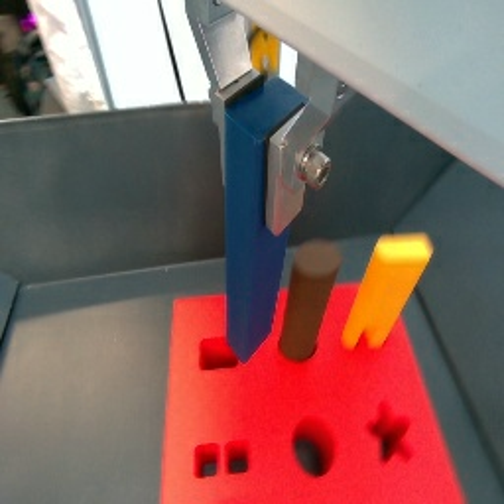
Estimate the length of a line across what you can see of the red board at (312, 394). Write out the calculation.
Actual size ≈ 23.0 cm
Opposite edges: (168, 394), (426, 394)
Size in the image = 426 - 168 = 258 px
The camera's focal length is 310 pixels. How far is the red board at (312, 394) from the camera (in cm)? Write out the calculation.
Distance from the camera = focal length · actual size / size in the image = 310 · 23.0 / 258 = 27.6 cm
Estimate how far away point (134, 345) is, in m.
0.346
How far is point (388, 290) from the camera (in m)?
0.242
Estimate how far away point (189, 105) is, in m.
0.324
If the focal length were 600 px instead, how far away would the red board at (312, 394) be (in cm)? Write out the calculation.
Distance from the camera = focal length · actual size / size in the image = 600 · 23.0 / 258 = 53.5 cm
